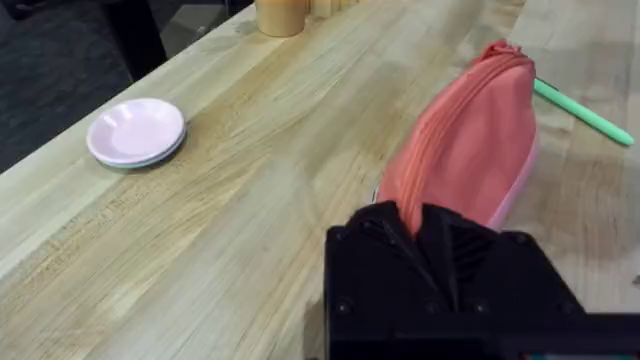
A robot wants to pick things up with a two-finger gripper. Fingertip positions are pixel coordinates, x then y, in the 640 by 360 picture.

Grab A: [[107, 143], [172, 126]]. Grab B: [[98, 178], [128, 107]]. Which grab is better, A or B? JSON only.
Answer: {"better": "B", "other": "too_narrow"}

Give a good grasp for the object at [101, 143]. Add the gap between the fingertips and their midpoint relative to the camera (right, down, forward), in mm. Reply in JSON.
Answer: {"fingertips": [[89, 160], [190, 122]], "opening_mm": 90, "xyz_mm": [-157, -39, 327]}

